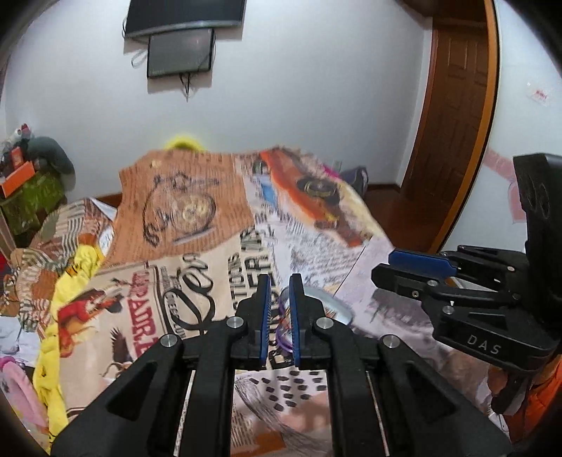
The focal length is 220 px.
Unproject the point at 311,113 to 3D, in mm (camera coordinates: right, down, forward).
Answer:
(213, -812, 1392)

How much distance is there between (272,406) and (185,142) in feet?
4.701

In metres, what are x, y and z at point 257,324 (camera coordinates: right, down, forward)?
(-0.010, 0.039, 0.080)

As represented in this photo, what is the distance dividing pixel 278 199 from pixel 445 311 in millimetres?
586

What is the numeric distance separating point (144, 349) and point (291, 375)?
0.613ft

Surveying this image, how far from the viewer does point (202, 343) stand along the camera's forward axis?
6.9 cm

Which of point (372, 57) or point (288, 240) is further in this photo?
point (372, 57)

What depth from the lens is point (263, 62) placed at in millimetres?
1074

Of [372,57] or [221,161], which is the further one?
[372,57]

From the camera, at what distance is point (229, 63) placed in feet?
3.331

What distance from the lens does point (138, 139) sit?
108.4 centimetres

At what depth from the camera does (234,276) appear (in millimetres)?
314

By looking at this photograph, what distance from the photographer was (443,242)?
1050 millimetres

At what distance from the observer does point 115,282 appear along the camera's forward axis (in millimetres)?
316

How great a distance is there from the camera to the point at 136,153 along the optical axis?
1.129 m

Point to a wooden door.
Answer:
(457, 115)

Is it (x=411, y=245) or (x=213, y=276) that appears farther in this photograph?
(x=411, y=245)

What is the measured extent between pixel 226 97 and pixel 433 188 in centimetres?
185.6
